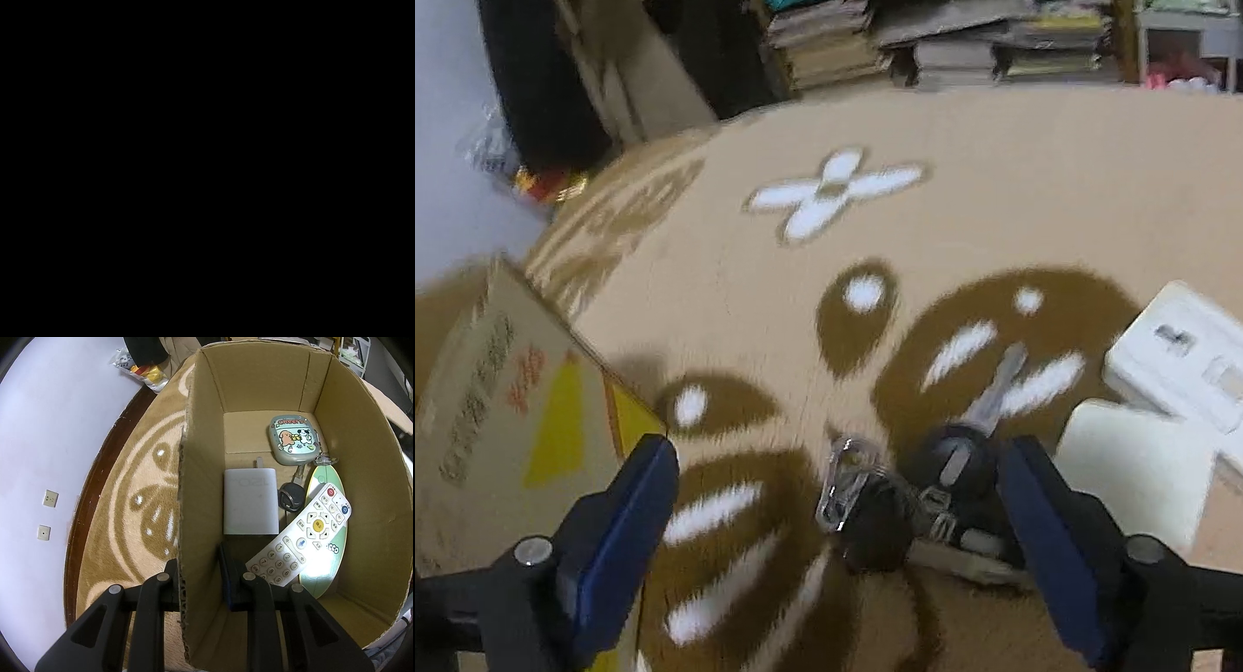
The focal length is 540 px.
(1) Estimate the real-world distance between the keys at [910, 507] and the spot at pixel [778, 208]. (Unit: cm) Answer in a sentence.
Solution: The keys at [910, 507] and the spot at pixel [778, 208] sit about 20.0 centimeters from each other.
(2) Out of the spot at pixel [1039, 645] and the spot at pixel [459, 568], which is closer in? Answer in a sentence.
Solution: Checking the spot at pixel [1039, 645] against the spot at pixel [459, 568], the one with less depth is the spot at pixel [459, 568].
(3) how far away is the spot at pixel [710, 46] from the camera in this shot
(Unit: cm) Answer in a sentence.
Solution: Seen from the camera, the spot at pixel [710, 46] lies at a depth of 94.9 centimeters.
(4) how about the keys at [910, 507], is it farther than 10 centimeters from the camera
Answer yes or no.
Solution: yes
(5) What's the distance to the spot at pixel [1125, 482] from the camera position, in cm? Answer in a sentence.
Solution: From the lens, the spot at pixel [1125, 482] is about 13.4 centimeters away.
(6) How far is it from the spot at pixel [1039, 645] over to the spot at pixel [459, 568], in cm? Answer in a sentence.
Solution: The spot at pixel [1039, 645] and the spot at pixel [459, 568] are 16.0 centimeters apart.
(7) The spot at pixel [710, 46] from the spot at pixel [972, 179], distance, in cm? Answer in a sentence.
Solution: The actual distance between the spot at pixel [710, 46] and the spot at pixel [972, 179] is close to 89.7 centimeters.
